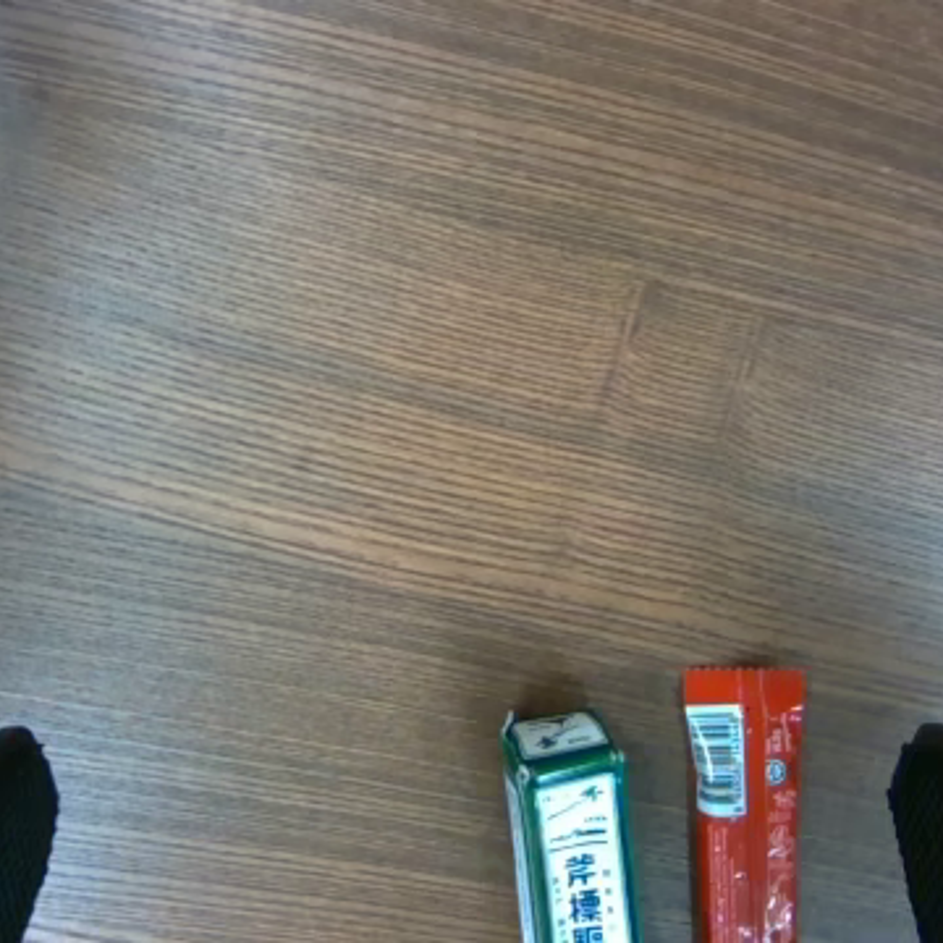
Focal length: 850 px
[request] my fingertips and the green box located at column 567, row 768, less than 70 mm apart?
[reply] Nope.
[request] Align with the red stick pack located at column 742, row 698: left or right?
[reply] Right.
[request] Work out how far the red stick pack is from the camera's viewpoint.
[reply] 247 mm.
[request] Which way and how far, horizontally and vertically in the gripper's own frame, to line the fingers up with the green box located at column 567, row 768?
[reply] Right 24 mm, down 95 mm.
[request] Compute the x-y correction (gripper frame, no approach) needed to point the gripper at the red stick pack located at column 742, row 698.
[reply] Right 77 mm, down 95 mm.
